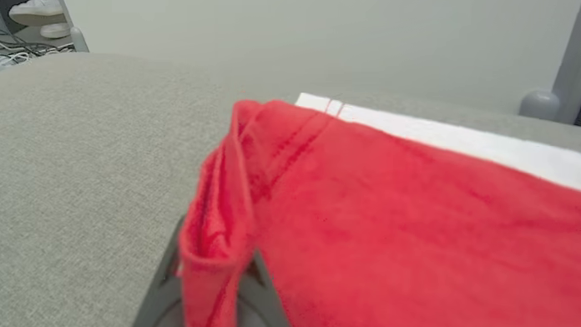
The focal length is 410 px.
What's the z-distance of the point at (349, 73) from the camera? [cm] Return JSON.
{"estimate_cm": 66.6}

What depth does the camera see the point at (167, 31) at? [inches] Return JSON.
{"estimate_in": 32.5}

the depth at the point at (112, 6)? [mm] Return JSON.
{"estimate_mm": 878}

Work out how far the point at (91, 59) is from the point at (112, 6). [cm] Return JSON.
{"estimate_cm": 45.2}

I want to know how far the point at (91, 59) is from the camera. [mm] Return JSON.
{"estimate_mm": 505}

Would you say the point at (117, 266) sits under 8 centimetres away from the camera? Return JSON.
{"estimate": false}

